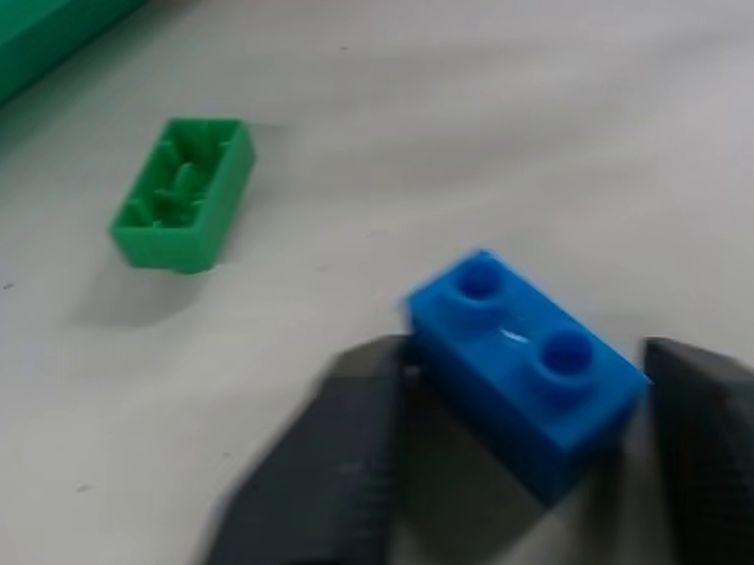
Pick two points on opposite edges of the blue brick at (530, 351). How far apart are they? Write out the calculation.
Actual size ≈ 2.1 cm
Edge pixels: (467, 415), (568, 314)
Size in pixels = √((568 - 467)² + (415 - 314)²) = 143 px
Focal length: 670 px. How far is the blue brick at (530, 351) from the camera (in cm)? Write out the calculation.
Depth = focal length · actual size / size in pixels = 670 · 2.1 / 143 = 9.8 cm
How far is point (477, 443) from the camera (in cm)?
10.2
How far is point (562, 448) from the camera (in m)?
0.08
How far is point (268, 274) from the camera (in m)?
0.13
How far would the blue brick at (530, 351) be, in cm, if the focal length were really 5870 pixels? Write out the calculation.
Depth = focal length · actual size / size in pixels = 5870 · 2.1 / 143 = 86.2 cm
